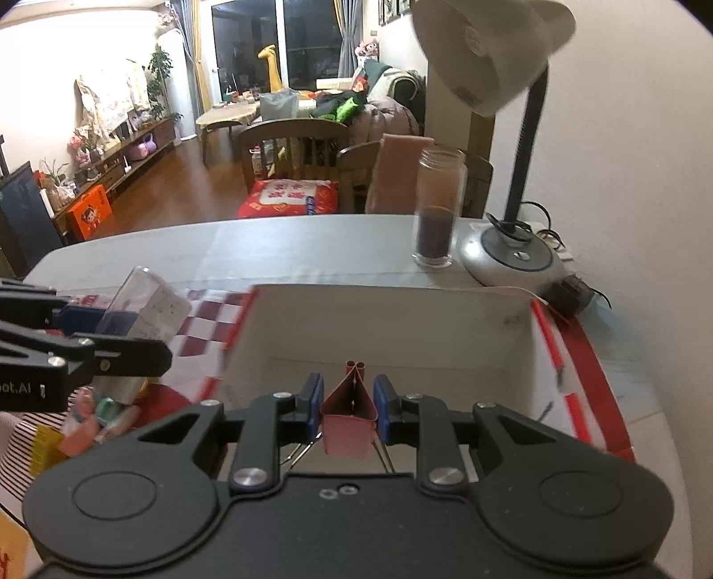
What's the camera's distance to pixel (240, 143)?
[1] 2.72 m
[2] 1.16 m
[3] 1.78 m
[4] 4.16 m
[2]
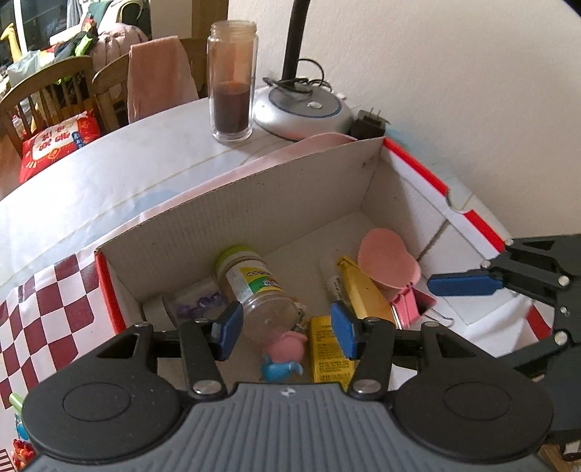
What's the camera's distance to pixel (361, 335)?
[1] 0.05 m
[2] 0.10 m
[2]
